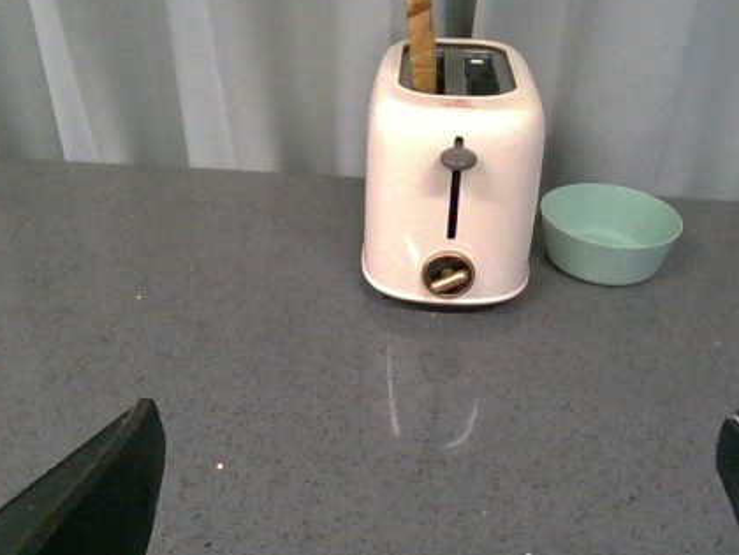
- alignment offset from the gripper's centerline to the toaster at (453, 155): 4.4 cm right and 8.9 cm down.
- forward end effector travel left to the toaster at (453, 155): 35.9 cm.
